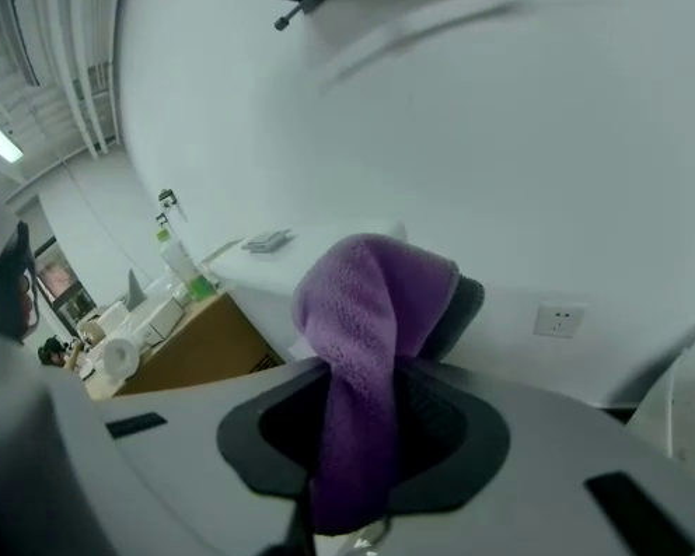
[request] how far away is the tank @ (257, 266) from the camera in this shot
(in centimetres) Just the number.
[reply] 24.1
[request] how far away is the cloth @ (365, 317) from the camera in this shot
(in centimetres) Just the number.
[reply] 9.7
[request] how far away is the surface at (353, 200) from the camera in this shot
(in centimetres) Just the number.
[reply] 38.4
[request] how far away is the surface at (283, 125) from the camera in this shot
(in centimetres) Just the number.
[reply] 35.7
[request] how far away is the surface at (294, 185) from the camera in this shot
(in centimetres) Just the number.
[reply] 45.2
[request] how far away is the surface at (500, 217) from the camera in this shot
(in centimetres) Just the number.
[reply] 24.2
